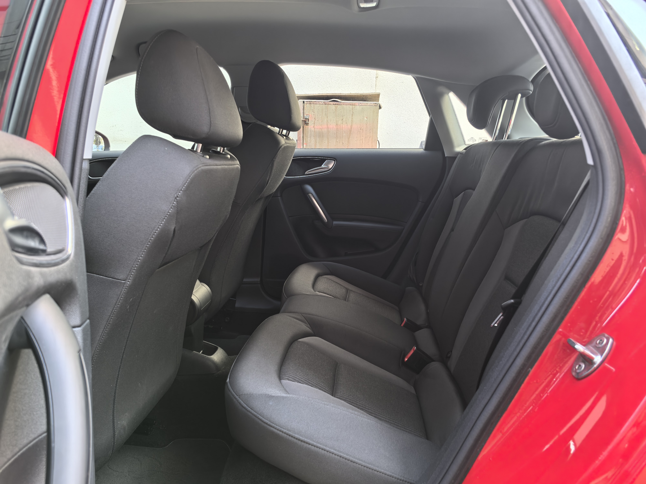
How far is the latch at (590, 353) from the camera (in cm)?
68.5
